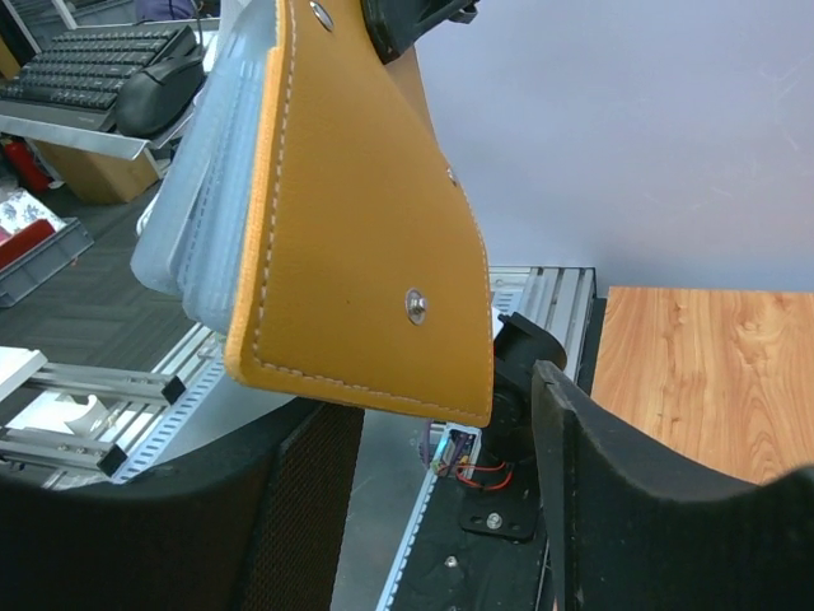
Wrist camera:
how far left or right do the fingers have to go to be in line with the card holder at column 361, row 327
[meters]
0.015m to the left
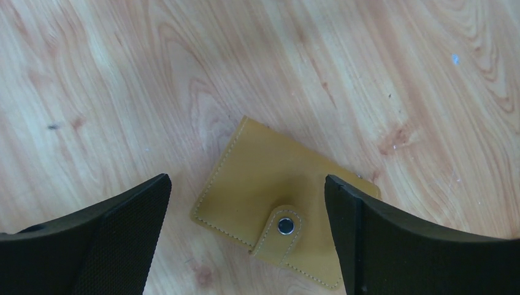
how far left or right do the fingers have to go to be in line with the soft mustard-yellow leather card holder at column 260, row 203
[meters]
0.008m to the right
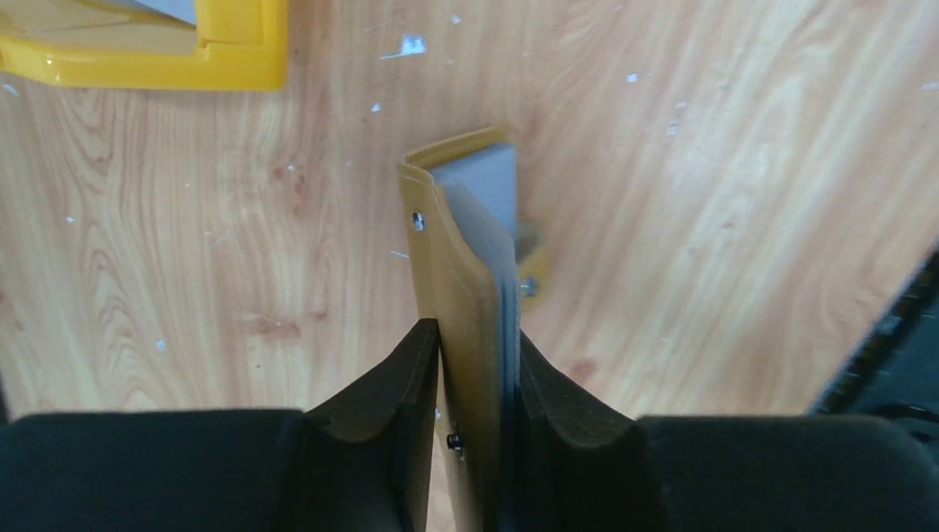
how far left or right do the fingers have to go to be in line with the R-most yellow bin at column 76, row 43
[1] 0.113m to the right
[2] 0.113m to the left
2
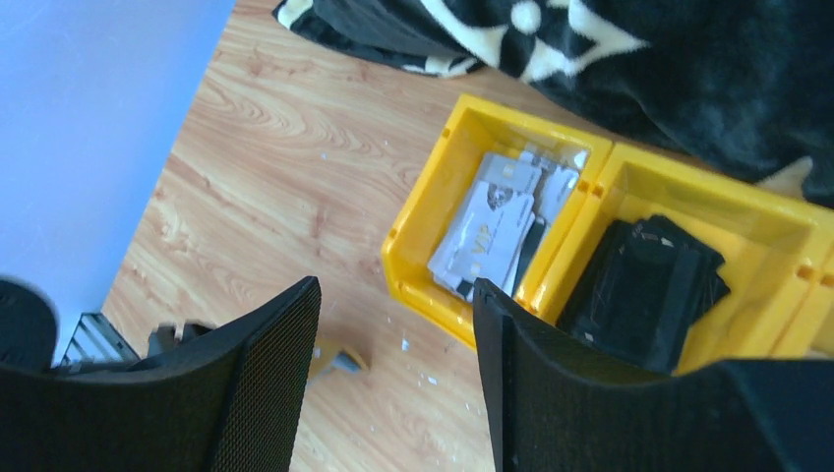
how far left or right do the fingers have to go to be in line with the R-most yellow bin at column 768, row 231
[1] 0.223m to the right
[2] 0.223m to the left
1
